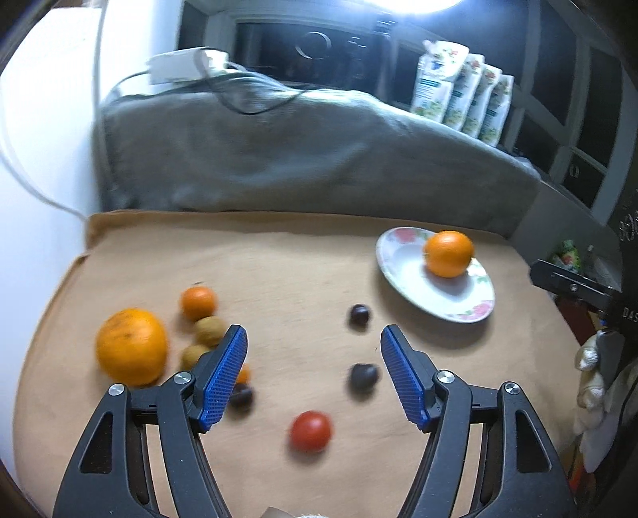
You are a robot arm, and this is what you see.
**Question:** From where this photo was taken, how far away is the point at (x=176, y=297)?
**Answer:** 23.9 cm, roughly.

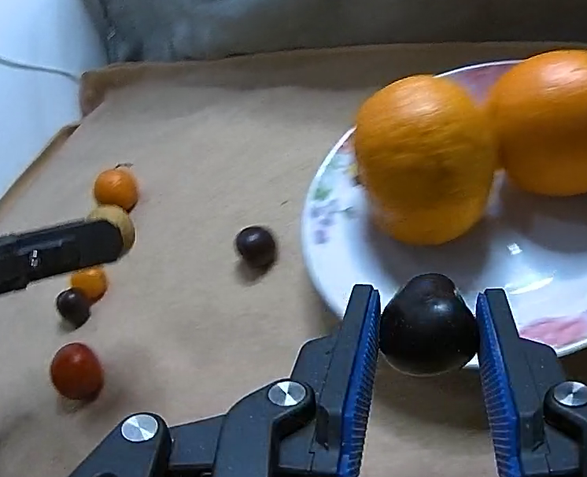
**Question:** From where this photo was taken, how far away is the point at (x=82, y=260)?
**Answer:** 18.6 cm, roughly.

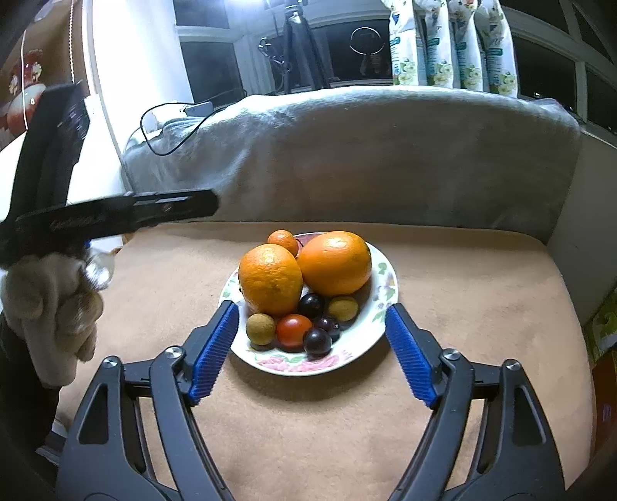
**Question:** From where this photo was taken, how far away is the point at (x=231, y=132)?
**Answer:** 29.1 cm, roughly.

